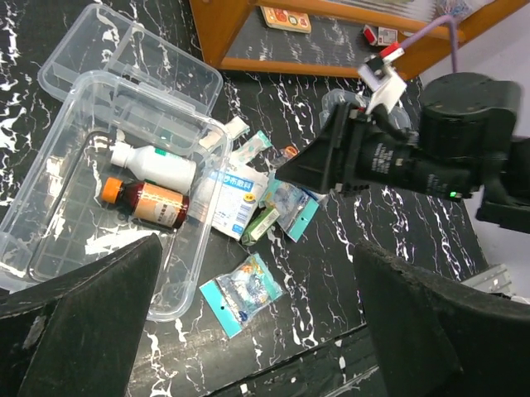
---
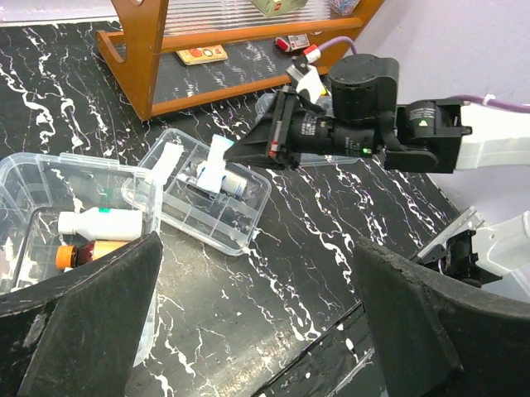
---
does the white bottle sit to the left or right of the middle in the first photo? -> left
